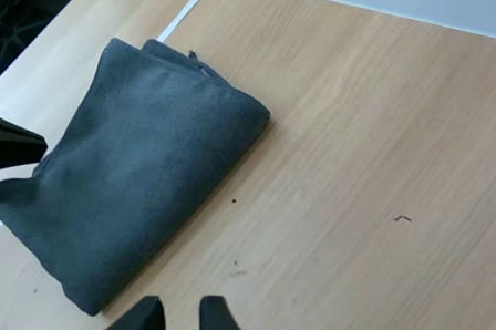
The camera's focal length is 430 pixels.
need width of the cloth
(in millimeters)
220
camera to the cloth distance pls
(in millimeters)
342
